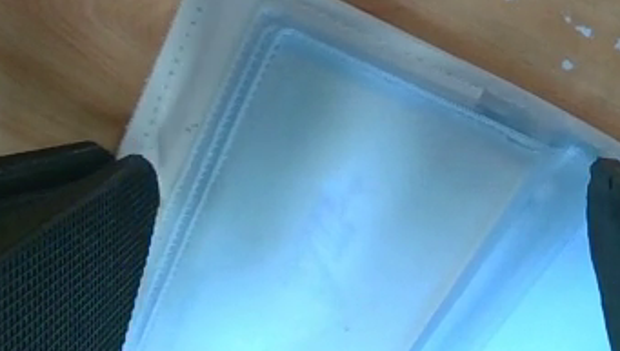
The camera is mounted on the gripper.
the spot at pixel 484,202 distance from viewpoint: 164 millimetres
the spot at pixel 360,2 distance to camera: 148 millimetres
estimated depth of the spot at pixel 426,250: 173 millimetres
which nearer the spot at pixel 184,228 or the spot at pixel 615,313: the spot at pixel 615,313
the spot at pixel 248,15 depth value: 152 millimetres
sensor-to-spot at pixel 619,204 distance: 125 millimetres
